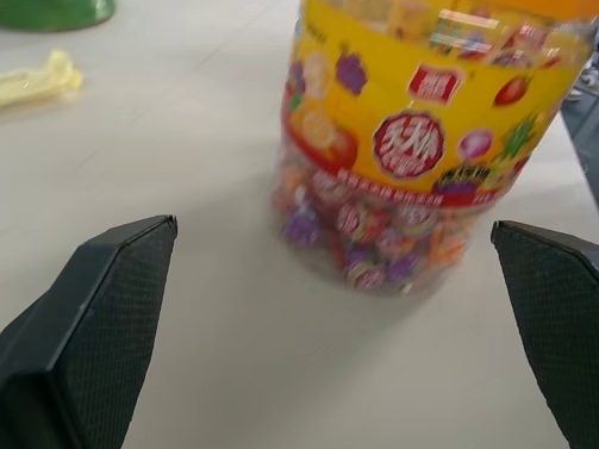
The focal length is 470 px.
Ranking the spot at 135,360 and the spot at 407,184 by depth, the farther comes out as the spot at 407,184.
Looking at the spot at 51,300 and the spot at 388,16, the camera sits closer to the spot at 51,300.
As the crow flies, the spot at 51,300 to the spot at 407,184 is 15.5 cm.
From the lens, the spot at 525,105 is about 17.4 cm away.
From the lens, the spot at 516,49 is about 15.8 cm away.
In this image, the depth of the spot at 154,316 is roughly 8.9 cm.
